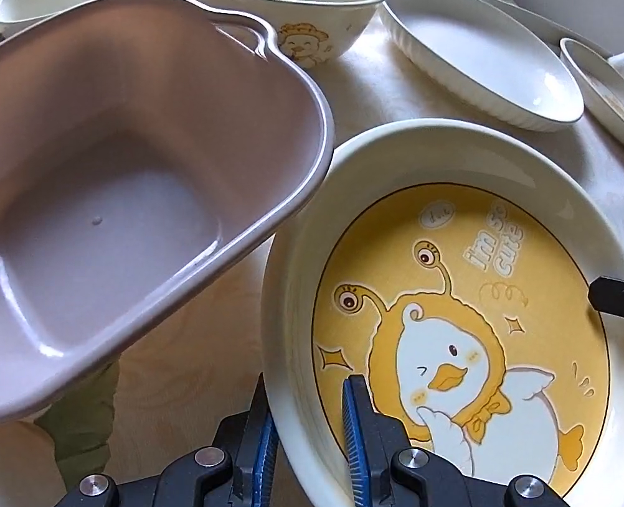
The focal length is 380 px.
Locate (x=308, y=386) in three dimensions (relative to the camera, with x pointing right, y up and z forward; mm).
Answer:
(-1, -42, 116)

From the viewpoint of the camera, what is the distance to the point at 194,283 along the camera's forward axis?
0.083 metres

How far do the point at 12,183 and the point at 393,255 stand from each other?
17.5 cm

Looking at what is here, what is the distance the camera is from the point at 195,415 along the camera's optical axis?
0.374 ft

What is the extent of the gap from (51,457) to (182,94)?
0.159m

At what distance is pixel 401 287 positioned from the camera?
150mm

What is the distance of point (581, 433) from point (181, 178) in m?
0.219

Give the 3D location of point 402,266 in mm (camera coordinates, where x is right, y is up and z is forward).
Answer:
(37, -5, 154)

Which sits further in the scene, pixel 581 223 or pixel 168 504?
pixel 581 223

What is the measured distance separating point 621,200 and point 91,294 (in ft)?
1.193

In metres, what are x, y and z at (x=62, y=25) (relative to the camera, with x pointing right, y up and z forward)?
(-0.107, 0.103, 0.119)

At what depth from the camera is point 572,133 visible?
260mm

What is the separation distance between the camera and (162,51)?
0.151m

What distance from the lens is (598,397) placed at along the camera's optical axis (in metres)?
0.138

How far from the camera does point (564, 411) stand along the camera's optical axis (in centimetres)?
13.5

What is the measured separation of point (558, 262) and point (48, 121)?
26.0 cm

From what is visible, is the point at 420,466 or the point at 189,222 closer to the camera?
the point at 420,466

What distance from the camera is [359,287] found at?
0.145 meters

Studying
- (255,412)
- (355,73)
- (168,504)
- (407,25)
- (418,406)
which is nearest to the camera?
(168,504)

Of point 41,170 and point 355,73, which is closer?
point 41,170

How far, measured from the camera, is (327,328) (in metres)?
0.133

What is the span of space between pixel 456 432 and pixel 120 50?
218 mm

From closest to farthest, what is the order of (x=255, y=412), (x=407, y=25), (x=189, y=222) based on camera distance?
(x=255, y=412) → (x=189, y=222) → (x=407, y=25)
